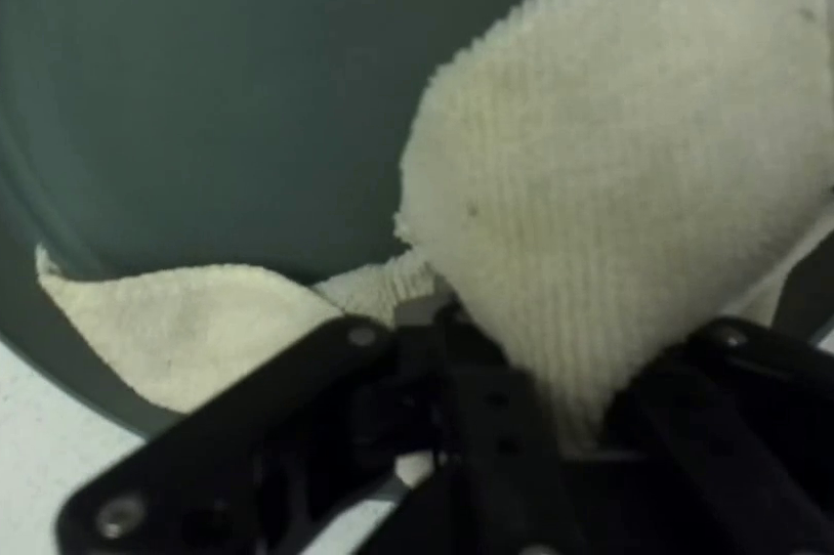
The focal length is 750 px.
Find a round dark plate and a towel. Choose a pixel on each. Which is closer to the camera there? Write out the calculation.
Round dark plate: at (147, 5), depth ~ 19.5 cm
Towel: at (698, 82), depth ~ 11.6 cm
Comparison: 11.6 < 19.5
Closer: towel
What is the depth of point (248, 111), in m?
0.205
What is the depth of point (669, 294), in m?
0.115
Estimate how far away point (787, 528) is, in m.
0.073
